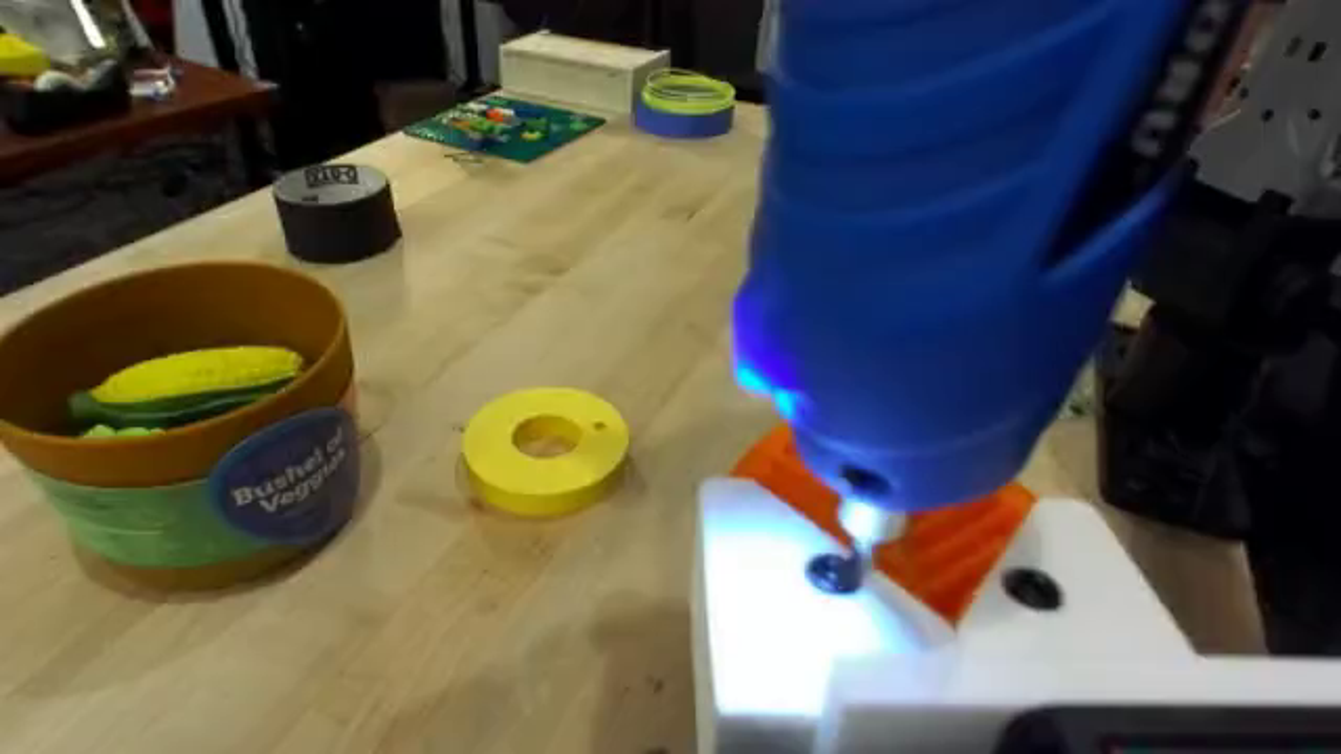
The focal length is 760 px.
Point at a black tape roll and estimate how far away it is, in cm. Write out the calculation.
Position in the image: (338, 208)
Edge pixels: (280, 224), (393, 201)
Size in the image = √((393 - 280)² + (224 - 201)²) = 115 px
Physical size ≈ 8.4 cm
Depth = focal length · physical size / size in the image = 760 · 8.4 / 115 = 55.5 cm
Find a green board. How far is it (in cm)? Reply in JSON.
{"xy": [501, 128], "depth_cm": 83.1}
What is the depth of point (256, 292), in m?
0.386
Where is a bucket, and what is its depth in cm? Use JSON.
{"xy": [200, 495], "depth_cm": 29.5}
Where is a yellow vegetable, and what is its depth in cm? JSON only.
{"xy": [189, 378], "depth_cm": 34.5}
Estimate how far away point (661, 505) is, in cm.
39.6
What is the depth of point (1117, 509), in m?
0.413
